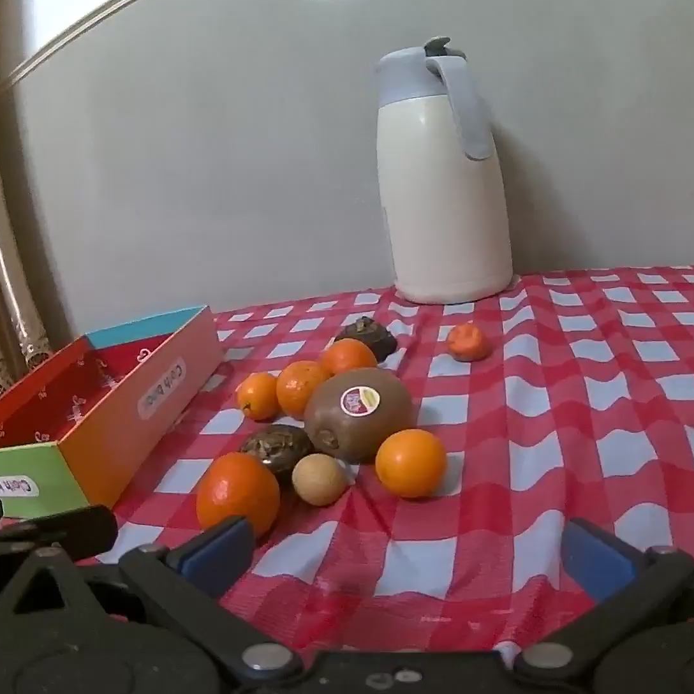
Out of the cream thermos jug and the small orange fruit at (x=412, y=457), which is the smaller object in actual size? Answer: The small orange fruit
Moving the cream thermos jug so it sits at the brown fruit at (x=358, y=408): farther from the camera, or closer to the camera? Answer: Closer
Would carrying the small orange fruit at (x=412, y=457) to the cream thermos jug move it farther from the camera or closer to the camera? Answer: Farther
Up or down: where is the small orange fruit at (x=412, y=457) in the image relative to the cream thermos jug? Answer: Down
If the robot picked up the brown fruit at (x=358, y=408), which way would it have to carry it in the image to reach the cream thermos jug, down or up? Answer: Up
